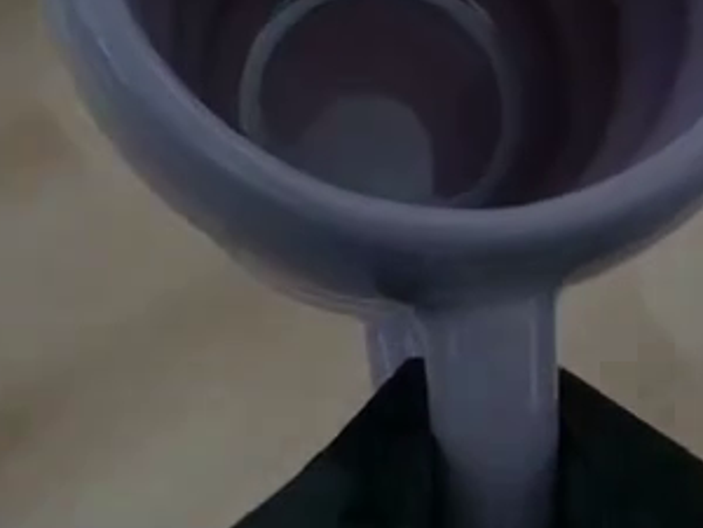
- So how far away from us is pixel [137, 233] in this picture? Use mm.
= 293
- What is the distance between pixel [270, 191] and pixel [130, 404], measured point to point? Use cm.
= 23.9
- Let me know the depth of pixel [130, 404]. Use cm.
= 29.2
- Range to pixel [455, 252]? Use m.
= 0.072
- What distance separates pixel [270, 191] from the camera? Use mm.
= 73
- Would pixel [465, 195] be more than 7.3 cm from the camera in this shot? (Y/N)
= Y
